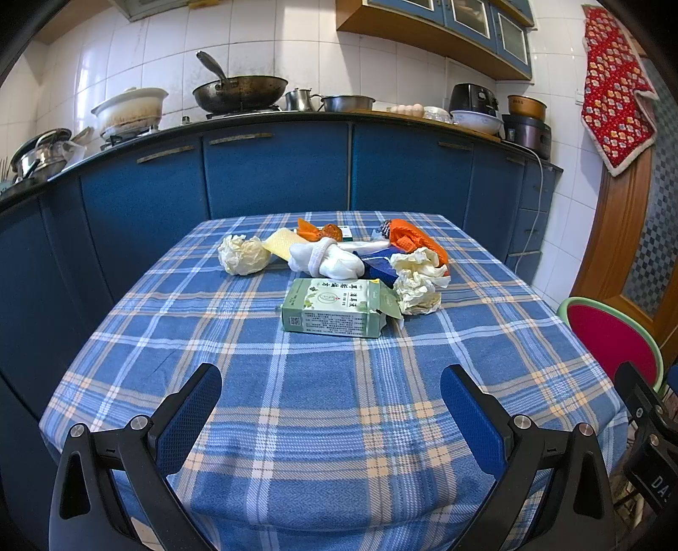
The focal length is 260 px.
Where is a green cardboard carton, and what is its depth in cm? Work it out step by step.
Location: (337, 307)
Endpoints: (282, 307), (399, 309)
Size in pixels = sqrt((399 - 282)**2 + (309 - 307)**2) = 117 px
Actual size ~ 10.3 cm
Distance from the camera = focal length * actual size / size in pixels = 260 * 10.3 / 117 = 22.9 cm
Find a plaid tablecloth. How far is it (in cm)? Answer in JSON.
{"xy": [318, 424], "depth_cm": 15.4}
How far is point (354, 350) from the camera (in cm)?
21.1
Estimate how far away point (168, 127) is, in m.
0.79
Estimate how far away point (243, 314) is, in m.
0.26
